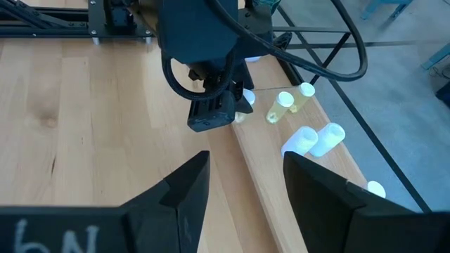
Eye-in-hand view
**Question:** What left-right shift would put the TCP in line with the white ribbed cap at <285, 98>?
A. left by 0.085 meters
B. right by 0.085 meters
**Answer:** B.

**Question:** hmm, the small white cylindrical bottle at <332, 133>... left of my hand or right?
A. left
B. right
**Answer:** B.

**Question:** I'd like the distance from the camera to the white ribbed cap at <285, 98>.
A. 0.617 meters
B. 0.365 meters
**Answer:** B.

**Question:** how far is the small white cylindrical bottle at <332, 133> in front of gripper along the direction its pointing
A. 0.225 meters
B. 0.111 meters
**Answer:** A.

